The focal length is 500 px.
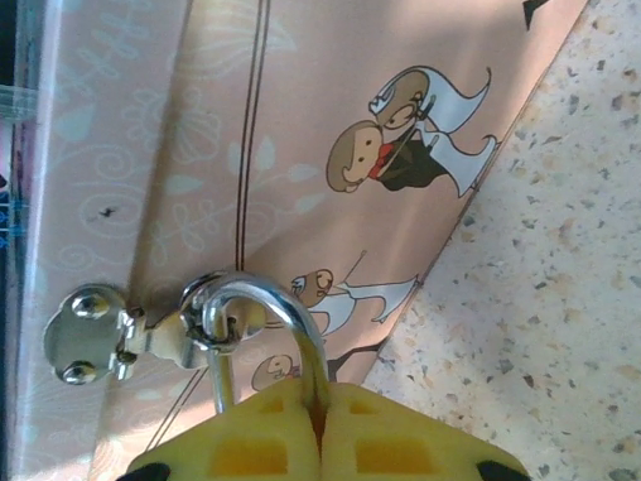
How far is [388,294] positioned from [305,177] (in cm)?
4.6

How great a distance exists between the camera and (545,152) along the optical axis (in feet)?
0.316

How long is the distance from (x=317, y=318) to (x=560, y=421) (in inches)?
2.01

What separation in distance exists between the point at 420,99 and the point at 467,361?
60 mm

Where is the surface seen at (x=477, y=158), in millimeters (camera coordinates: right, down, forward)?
(33, -17, 102)

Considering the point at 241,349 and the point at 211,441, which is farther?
the point at 241,349

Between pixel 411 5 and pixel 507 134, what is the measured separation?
4.2cm

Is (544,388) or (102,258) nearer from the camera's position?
(102,258)

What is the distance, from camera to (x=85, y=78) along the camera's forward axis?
5.4 centimetres

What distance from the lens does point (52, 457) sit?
0.302ft

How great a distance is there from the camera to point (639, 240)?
82 mm

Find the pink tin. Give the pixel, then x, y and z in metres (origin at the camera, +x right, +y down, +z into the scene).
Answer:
[326,58], at (0.001, -0.026, 0.071)

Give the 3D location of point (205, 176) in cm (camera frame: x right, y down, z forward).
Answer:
(-1.7, -1.0, 7.3)

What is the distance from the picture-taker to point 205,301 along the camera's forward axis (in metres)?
0.081

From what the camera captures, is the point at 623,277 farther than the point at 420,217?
No

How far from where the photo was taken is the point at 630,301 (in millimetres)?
83

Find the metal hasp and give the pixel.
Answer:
(100, 336)

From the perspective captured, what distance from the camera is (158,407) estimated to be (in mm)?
101

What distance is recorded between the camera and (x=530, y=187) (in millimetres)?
99
